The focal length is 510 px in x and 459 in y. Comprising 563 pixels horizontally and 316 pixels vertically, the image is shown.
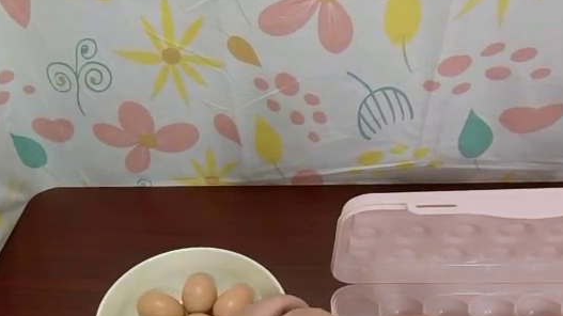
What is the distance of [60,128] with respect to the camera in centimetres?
73.0

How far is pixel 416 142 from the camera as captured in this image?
0.713 metres

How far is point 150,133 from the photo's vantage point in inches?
28.41

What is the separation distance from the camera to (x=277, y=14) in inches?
23.52

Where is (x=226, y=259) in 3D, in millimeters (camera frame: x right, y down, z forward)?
(-63, 128, 571)

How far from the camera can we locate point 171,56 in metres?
0.634

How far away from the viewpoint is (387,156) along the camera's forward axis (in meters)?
0.738

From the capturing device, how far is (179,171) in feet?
2.558

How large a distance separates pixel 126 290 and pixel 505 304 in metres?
0.425

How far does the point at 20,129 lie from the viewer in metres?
0.727

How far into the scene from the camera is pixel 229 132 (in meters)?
0.720

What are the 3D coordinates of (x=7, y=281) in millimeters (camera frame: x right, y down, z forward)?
(-394, 192, 669)

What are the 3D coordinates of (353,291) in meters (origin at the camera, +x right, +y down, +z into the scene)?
(0.084, 0.169, 0.575)
